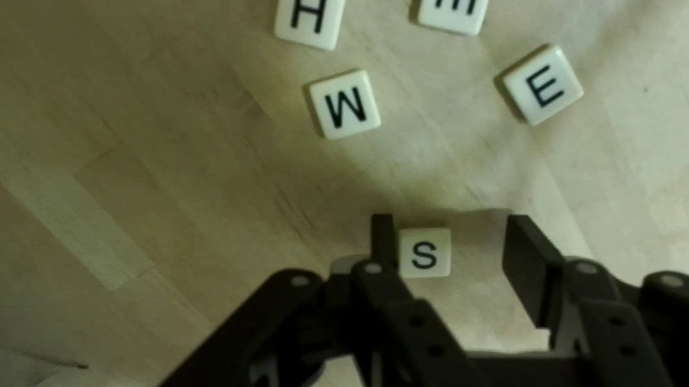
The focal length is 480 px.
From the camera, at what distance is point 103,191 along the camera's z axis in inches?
6.75

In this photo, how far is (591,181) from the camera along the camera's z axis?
6.36 inches

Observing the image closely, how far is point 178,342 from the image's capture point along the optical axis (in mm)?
197

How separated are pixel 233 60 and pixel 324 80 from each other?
0.095ft

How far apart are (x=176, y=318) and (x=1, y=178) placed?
0.08 m

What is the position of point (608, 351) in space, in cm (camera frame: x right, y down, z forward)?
(4.8, 2.9, 8.6)

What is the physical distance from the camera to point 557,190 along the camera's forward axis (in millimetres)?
163

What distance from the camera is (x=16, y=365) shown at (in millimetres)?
206

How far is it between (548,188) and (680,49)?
0.06 m

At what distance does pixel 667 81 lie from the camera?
0.15 m

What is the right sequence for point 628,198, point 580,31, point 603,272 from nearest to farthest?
point 603,272
point 580,31
point 628,198

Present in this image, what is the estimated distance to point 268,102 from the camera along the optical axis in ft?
0.51

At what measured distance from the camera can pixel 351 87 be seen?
0.489 ft

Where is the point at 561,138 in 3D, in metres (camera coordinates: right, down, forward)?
(0.071, -0.018, 0.156)

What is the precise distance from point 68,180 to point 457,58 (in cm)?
13.7

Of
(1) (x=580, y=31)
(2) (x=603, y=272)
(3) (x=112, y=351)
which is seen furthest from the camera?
(3) (x=112, y=351)

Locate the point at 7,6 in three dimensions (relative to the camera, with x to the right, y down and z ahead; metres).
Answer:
(-0.101, -0.056, 0.148)

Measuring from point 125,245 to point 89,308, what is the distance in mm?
35

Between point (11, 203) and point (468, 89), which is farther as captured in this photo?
point (11, 203)

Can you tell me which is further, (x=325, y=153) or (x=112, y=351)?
(x=112, y=351)

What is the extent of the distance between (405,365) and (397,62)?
9.6cm

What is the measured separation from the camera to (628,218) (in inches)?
6.55
